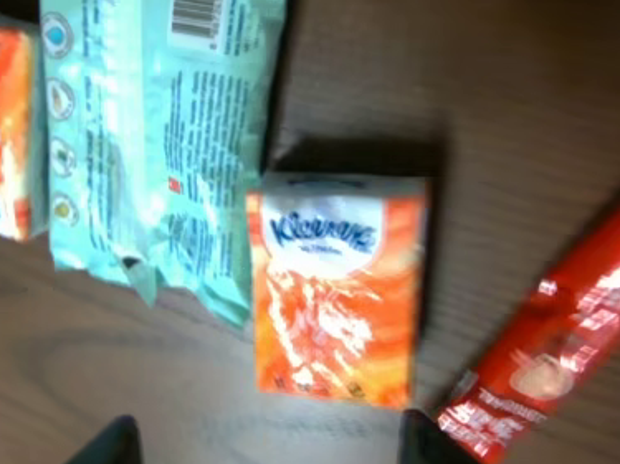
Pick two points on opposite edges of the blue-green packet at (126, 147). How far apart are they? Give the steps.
Real size ~ 7.1 cm
Endpoints: (50, 147), (262, 147)
Size in pixels = 262 - 50 = 212 px
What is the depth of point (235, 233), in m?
0.176
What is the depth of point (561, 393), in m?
0.177
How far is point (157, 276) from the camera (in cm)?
19.9
